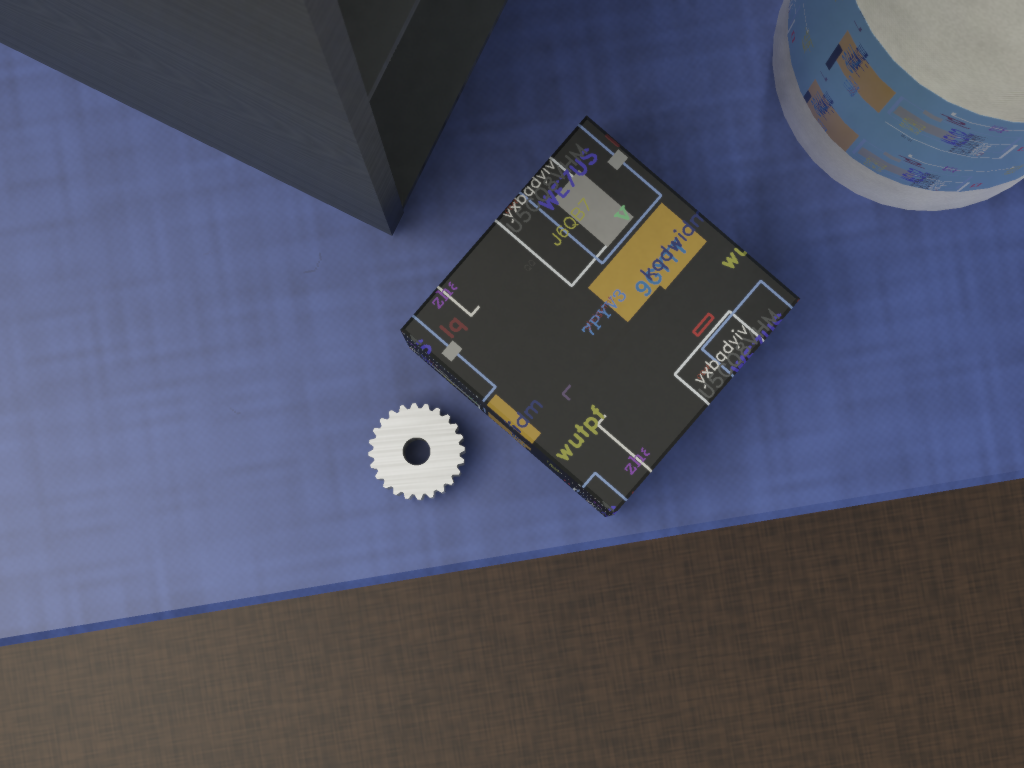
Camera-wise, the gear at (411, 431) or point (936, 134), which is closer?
point (936, 134)
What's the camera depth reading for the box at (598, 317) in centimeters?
about 65.2 cm
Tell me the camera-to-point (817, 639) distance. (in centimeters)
about 150.5 cm
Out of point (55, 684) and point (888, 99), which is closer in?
point (888, 99)
